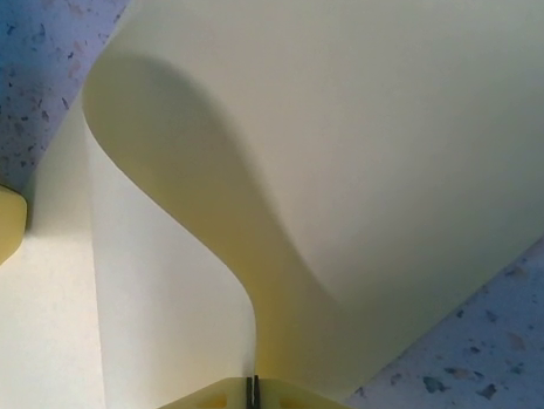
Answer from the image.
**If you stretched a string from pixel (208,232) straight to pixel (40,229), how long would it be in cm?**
5.2 cm.

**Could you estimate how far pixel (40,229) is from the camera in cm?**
12.2 cm.

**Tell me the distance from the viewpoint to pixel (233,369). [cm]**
10.4 cm.

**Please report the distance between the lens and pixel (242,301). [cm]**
10.2 cm.

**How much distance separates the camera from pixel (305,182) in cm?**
9.6 cm.

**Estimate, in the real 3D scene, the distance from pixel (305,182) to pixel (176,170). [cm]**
3.1 cm.

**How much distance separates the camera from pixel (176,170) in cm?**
10.5 cm.

